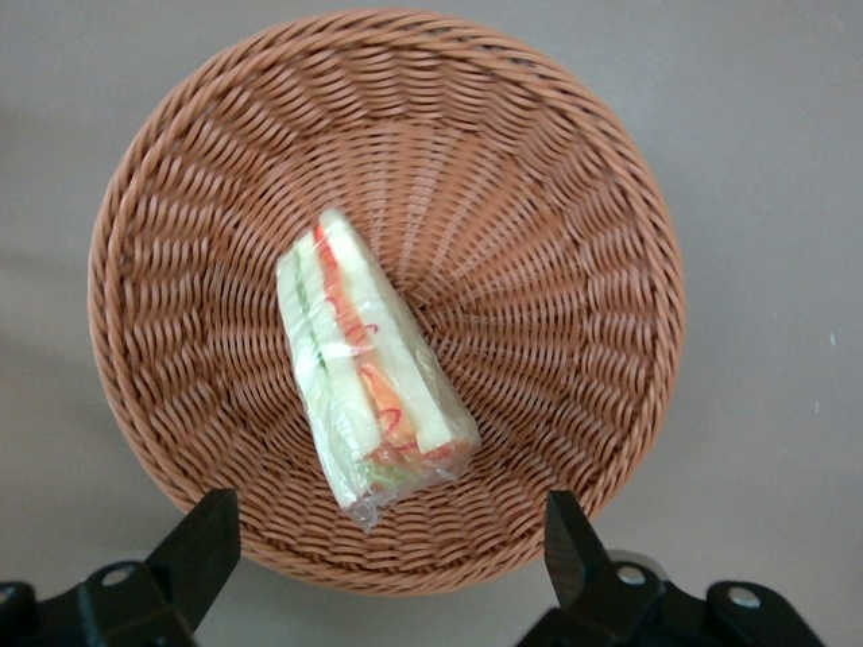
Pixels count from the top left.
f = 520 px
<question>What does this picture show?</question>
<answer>A plastic-wrapped sandwich lies in a round brown wicker basket on a grey surface, with two black gripper fingers at the bottom edge.</answer>
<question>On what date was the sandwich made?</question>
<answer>I can't tell from the photo when the sandwich was made.</answer>
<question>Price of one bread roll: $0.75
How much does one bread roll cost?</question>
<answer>$0.75</answer>
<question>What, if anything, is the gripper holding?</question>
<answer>The gripper isn't holding anything.</answer>
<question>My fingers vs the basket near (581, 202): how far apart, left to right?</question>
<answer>0.088 meters right</answer>
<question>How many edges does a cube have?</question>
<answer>12 edges</answer>
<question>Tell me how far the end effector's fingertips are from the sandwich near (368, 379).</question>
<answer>roughly 0.055 meters</answer>
